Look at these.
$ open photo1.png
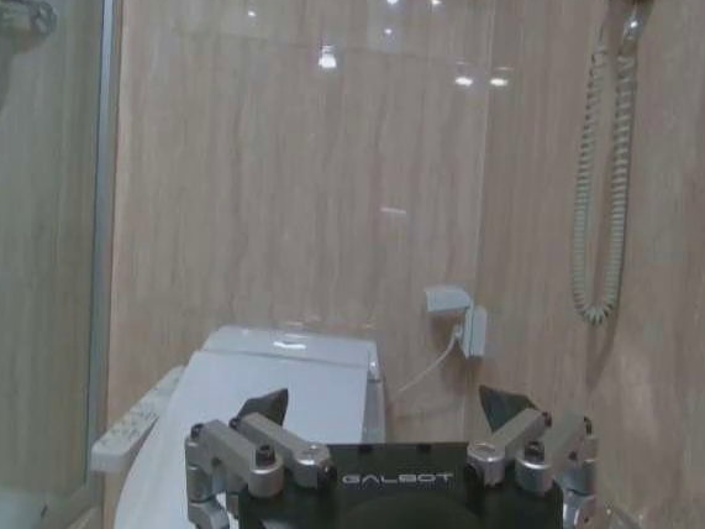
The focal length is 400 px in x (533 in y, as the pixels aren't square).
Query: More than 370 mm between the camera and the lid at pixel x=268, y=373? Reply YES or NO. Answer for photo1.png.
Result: YES.
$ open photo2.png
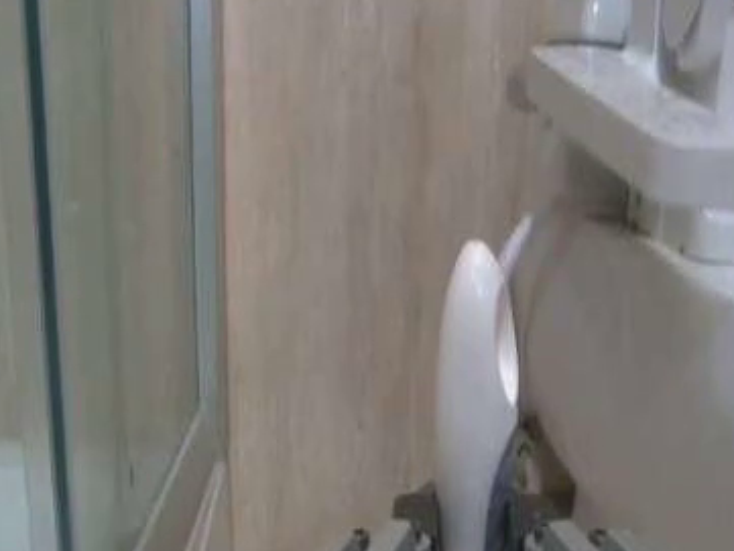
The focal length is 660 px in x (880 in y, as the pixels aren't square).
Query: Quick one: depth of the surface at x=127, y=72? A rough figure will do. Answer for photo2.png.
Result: The camera is 616 mm from the surface at x=127, y=72.
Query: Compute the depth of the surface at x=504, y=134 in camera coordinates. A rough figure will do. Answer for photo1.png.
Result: I'd estimate 949 mm.
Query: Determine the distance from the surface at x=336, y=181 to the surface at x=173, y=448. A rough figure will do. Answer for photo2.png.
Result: My estimate is 270 mm.
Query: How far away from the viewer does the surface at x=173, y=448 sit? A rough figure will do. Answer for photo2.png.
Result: About 705 mm from the camera.
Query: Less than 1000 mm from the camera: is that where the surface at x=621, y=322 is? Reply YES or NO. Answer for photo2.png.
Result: YES.
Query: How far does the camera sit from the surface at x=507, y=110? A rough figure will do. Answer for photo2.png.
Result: Maybe 749 mm.
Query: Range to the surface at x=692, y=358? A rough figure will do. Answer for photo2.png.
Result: 414 mm from the camera.
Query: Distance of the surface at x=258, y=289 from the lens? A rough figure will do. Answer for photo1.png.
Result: Somewhere near 1142 mm.
